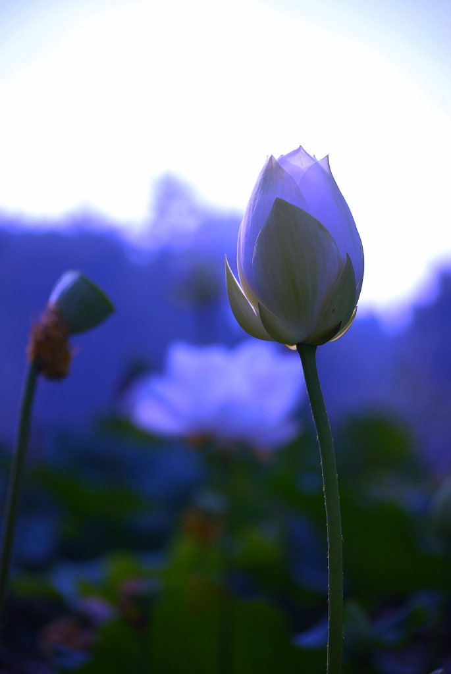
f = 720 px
To grasp the lotus bud @ (296,256), what opening width is needed?
(A) 35 millimeters (B) 70 millimeters (C) 278 millimeters (D) 139 millimeters
Answer:
B
To grasp the outer green petal @ (294,266), what opening width is needed?
(A) 17 millimeters (B) 27 millimeters (C) 44 millimeters (D) 10 millimeters
Answer:
C
To grasp the lotus seed pod, what opening width is needed?
(A) 38 millimeters (B) 18 millimeters
Answer:
A
What would the lotus petal @ (243,309) measure tip to tip?
(A) 77 millimeters (B) 120 millimeters (C) 50 millimeters
Answer:
C
How far does the lotus petal @ (243,309) lie from the point of view of this shot?
(A) 84 millimeters (B) 231 millimeters (C) 140 millimeters (D) 383 millimeters
Answer:
D
Compare the depth of the lotus seed pod and the outer green petal @ (294,266). Which is farther?
(A) the lotus seed pod (B) the outer green petal
Answer:
A
So how long's the lotus bud @ (296,256)?
(A) 179 millimeters (B) 101 millimeters
Answer:
B
